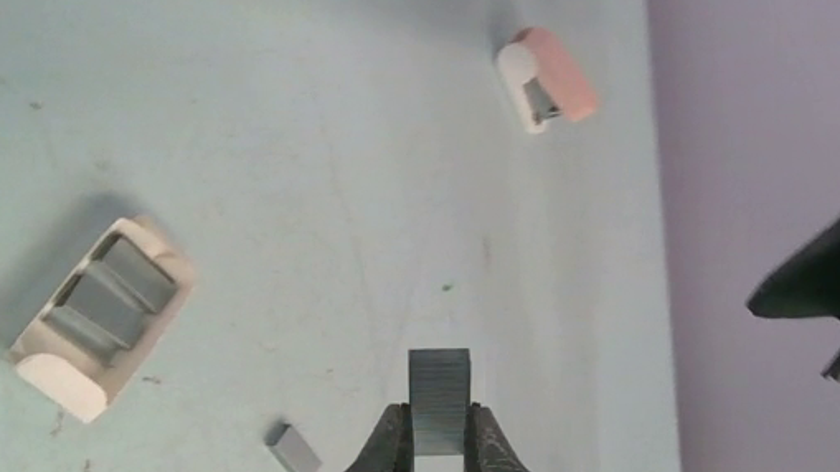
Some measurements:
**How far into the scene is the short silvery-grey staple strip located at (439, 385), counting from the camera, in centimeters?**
14.1 centimeters

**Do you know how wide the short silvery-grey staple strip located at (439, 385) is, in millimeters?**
12 millimeters

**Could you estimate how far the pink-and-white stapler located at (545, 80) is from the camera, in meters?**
0.440 meters

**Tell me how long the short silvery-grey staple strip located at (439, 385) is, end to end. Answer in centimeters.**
2.1 centimeters

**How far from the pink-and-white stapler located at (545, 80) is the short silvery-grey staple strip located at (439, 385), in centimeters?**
34.9 centimeters

